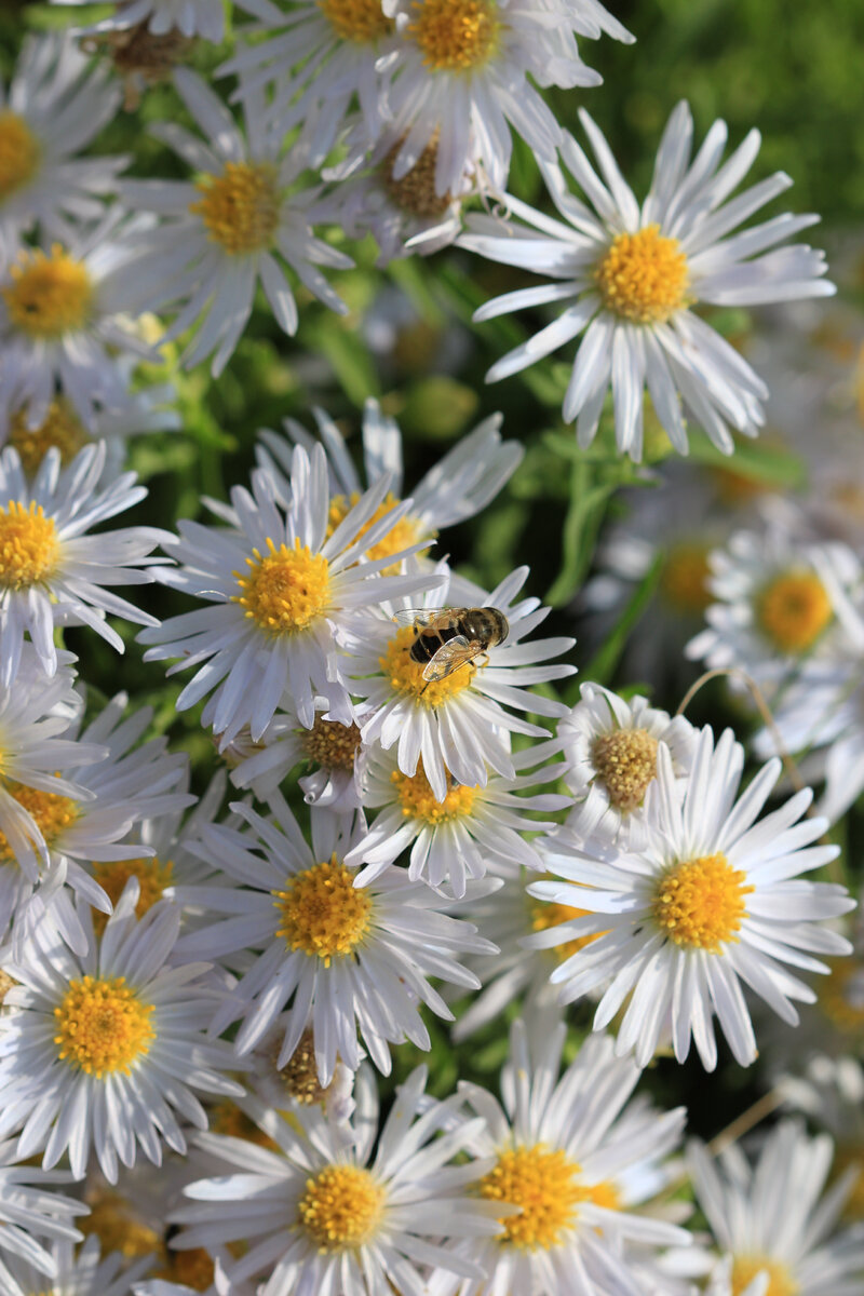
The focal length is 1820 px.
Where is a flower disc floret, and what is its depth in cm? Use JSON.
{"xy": [535, 1195], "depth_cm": 17.6}
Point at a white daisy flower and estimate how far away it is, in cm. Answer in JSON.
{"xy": [650, 281], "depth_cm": 18.3}
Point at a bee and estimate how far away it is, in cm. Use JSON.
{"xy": [453, 636], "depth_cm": 16.2}
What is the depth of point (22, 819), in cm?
16.6
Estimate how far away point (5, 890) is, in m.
0.169
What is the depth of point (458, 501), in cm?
19.1
